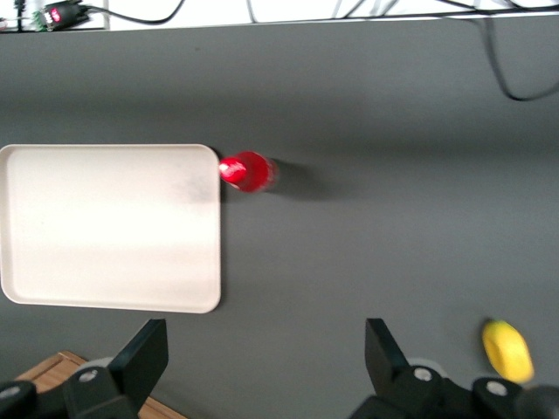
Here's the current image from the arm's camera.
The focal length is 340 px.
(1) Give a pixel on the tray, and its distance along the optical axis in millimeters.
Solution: (x=109, y=227), 548 millimeters
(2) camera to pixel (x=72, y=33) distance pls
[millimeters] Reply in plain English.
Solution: 525 millimeters.
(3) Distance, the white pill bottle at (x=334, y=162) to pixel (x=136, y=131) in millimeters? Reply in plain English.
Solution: I can't find the white pill bottle in this picture.
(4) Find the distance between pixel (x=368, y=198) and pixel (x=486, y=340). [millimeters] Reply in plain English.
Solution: That's roughly 275 millimeters.
